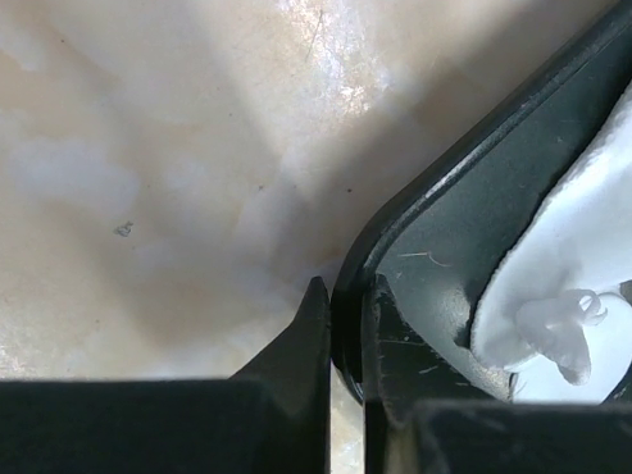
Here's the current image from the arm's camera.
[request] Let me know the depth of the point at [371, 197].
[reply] 5.9 inches
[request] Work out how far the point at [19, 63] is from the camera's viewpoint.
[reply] 4.2 inches
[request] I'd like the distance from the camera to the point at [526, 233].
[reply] 6.9 inches
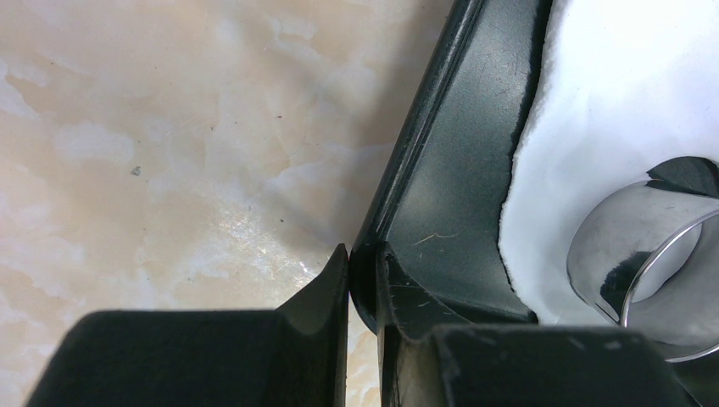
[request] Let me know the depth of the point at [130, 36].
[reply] 4.7 inches
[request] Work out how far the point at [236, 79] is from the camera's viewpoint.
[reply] 5.0 inches
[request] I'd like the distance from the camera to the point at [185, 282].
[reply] 6.0 inches
